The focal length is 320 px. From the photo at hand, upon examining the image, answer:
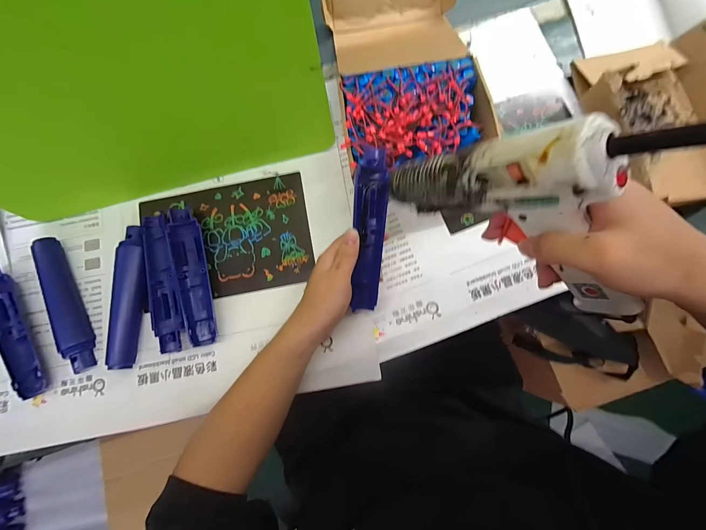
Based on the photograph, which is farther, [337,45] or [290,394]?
[337,45]

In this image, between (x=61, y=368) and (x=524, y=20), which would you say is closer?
(x=61, y=368)

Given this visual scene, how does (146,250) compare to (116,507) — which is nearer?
(146,250)

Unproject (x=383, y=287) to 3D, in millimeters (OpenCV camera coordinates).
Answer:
(37, 27, 377)

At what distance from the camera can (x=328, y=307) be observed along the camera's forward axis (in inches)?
11.83

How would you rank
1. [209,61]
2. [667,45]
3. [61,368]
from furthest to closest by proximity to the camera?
[209,61] > [667,45] > [61,368]

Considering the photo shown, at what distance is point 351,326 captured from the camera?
0.37 metres

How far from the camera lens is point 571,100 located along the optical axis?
0.41 metres

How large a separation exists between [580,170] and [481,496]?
0.40 metres

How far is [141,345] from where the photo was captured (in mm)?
368

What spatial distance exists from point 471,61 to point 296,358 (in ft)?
1.27

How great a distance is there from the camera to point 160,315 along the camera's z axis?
366 millimetres

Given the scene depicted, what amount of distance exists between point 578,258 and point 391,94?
27.8cm

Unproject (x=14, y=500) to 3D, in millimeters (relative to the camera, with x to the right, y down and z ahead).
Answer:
(-516, 359, 482)

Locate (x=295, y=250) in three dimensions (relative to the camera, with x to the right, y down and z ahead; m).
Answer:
(-0.071, -0.017, 0.390)

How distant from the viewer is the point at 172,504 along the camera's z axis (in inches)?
11.13

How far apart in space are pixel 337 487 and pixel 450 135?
0.44 meters

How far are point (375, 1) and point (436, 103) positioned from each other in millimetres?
218

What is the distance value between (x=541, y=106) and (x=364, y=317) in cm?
35.8

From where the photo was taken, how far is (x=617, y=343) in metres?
0.69

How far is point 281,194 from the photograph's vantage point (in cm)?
40.4

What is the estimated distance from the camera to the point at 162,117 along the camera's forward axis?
47.1 centimetres

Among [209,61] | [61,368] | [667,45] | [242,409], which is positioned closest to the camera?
[242,409]
